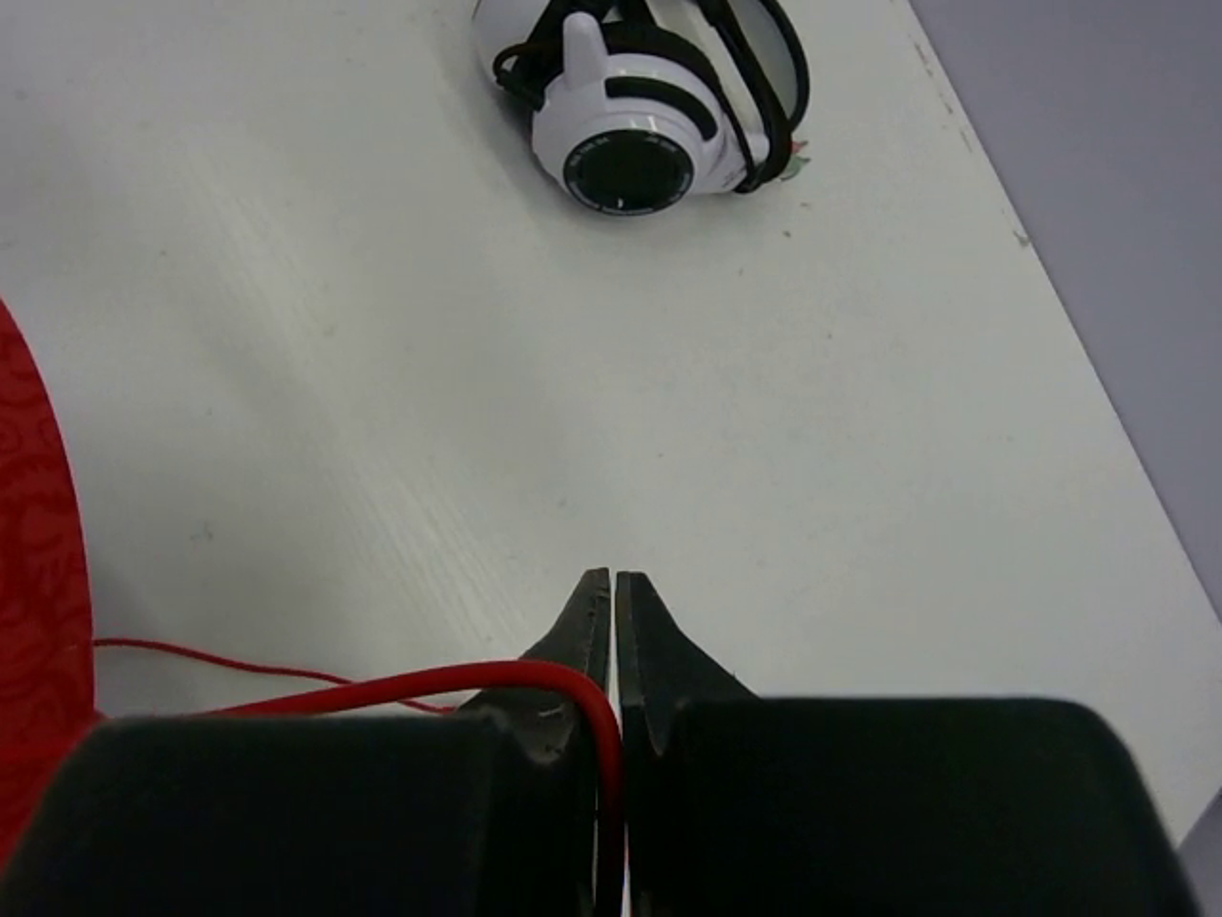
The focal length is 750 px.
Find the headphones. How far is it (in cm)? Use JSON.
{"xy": [638, 132], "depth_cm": 34.8}
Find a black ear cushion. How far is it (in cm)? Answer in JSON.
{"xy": [625, 37], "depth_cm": 33.8}
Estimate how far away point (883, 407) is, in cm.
48.8
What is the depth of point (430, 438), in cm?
37.5
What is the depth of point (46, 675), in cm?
12.0
